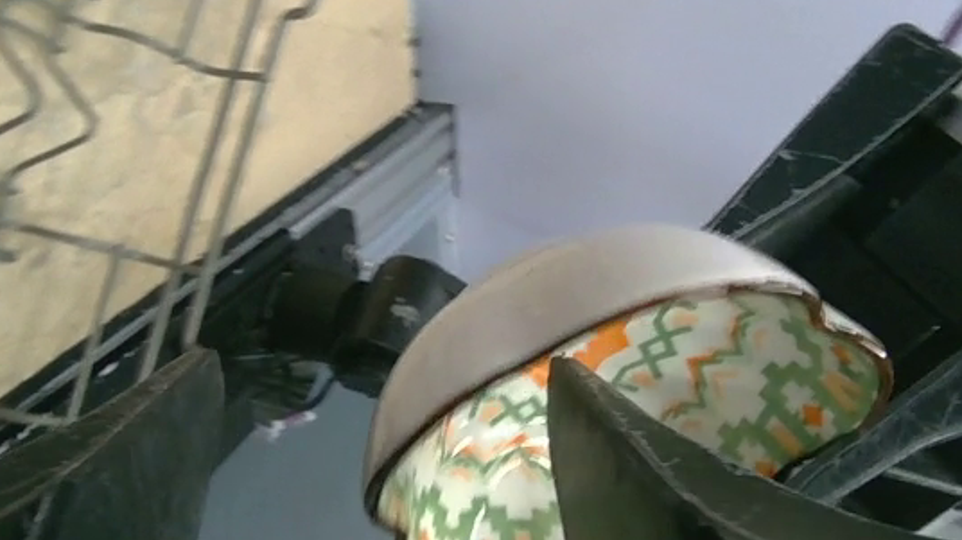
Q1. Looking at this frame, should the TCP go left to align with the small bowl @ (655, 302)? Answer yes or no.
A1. No

